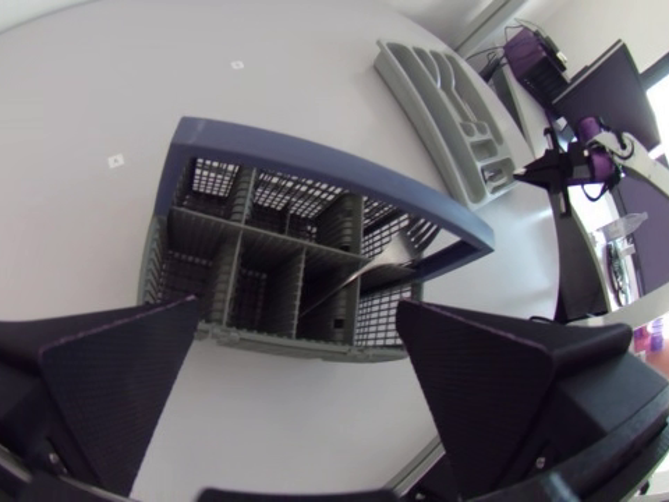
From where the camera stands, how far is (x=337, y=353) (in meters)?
0.233

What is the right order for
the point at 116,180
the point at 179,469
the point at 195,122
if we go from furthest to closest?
the point at 116,180, the point at 179,469, the point at 195,122

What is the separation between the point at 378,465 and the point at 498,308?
0.341 metres

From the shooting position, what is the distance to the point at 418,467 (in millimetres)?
335

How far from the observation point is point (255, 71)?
40.5 cm

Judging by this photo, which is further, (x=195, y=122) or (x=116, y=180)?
(x=116, y=180)

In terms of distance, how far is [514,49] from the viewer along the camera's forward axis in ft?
3.361

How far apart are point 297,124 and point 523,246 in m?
0.547

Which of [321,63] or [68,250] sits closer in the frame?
[68,250]

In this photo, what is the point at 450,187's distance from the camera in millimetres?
515

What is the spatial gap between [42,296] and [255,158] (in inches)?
10.97

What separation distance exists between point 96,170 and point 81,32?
27.7cm

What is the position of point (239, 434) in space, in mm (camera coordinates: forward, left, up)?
(273, 91, -189)

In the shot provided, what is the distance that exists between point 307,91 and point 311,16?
0.807ft

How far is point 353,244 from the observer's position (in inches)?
11.04

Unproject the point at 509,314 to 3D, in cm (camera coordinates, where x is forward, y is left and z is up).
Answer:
(53.0, -33.5, -12.4)

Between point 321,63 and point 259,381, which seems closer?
point 259,381

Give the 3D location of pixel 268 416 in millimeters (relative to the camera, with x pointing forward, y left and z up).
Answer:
(293, 64, -174)

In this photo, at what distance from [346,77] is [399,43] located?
0.499 ft

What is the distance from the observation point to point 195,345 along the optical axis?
10.97 inches

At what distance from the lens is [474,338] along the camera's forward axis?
69 millimetres

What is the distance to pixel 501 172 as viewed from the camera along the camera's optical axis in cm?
64.5

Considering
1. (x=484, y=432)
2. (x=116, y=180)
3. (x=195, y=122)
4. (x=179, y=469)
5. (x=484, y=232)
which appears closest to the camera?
(x=484, y=432)
